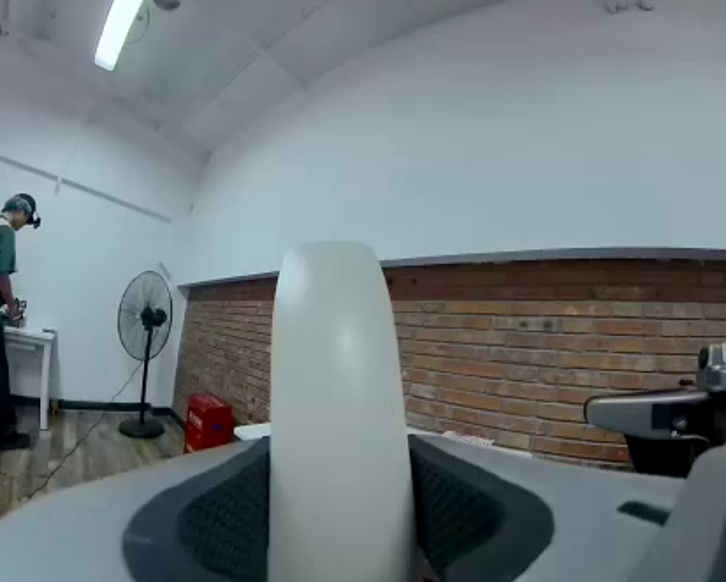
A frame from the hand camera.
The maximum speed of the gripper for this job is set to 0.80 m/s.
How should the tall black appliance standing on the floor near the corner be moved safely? Switch it off and unplug it, then carry it upright by its pole, keeping fingers clear of the cage.
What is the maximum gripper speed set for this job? The maximum gripper speed is set to 0.80 m/s.
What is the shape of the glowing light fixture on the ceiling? Long and rectangular
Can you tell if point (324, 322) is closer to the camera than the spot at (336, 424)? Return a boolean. False
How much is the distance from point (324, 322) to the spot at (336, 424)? Around 3.6 centimeters.
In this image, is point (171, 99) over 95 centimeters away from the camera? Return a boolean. True
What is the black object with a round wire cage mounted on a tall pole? A pedestal fan
